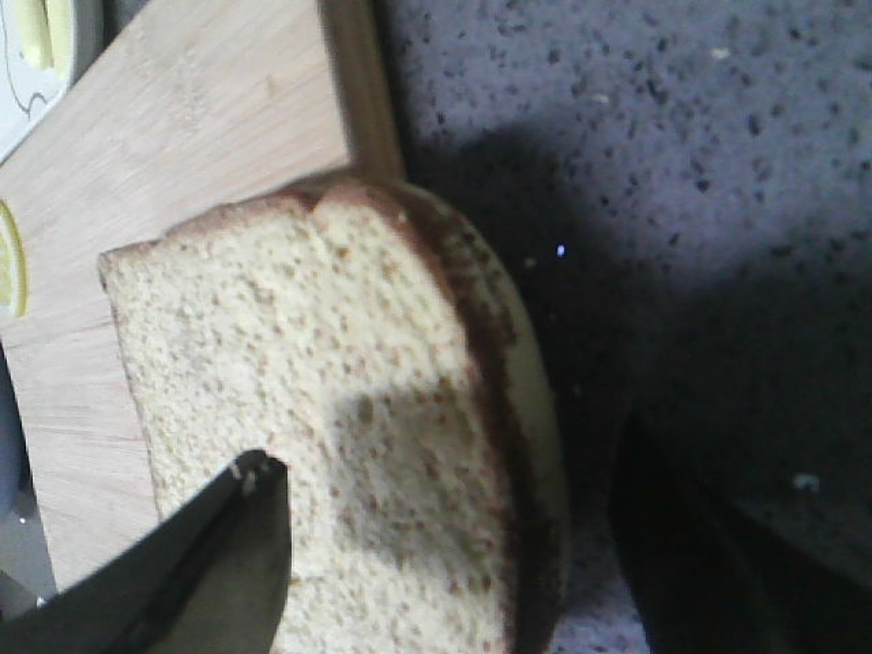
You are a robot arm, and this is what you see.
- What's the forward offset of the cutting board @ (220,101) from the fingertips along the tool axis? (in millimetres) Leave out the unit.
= 86
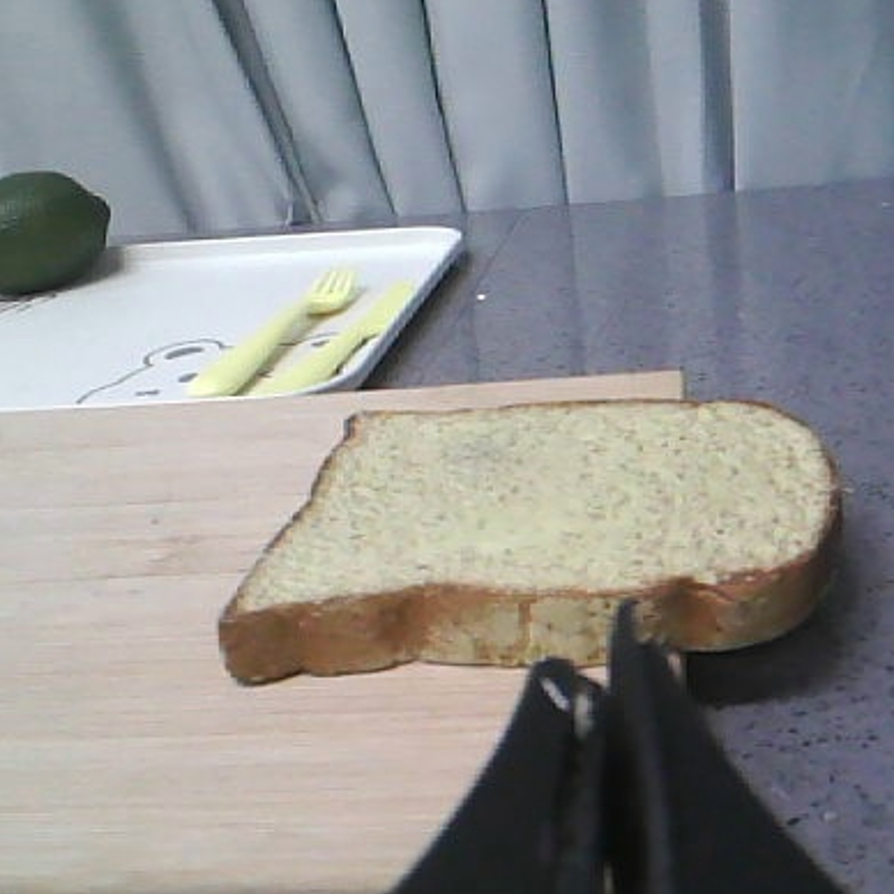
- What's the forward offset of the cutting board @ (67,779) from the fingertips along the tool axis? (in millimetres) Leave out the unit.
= 96
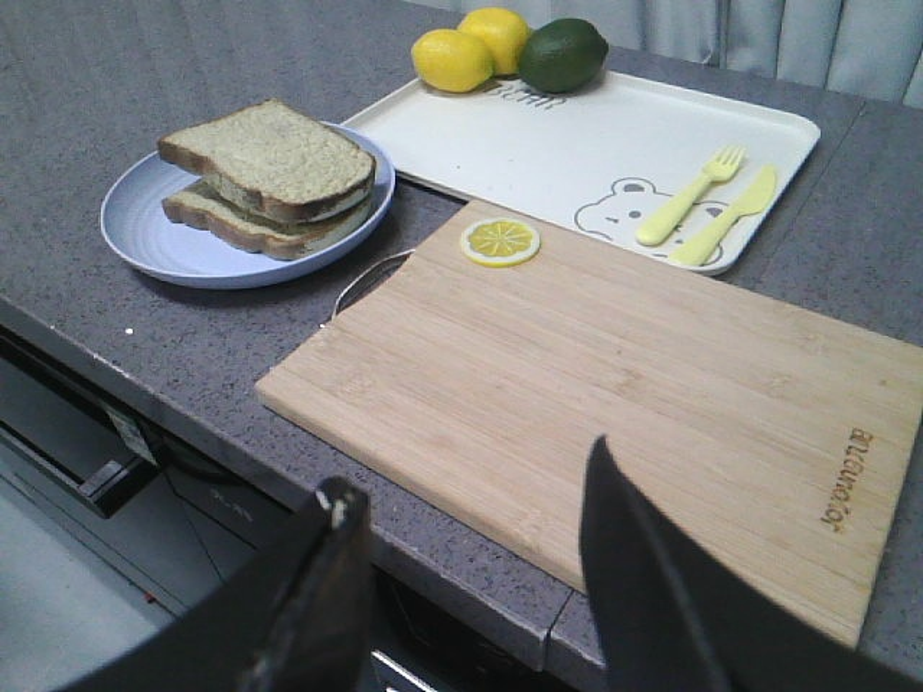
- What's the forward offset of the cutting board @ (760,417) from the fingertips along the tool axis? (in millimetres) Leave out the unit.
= 251
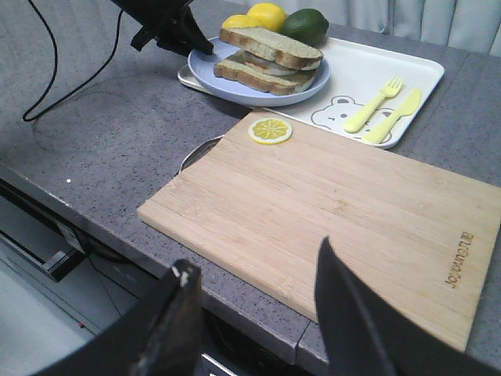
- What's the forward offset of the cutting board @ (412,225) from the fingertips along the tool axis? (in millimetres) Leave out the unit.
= 251
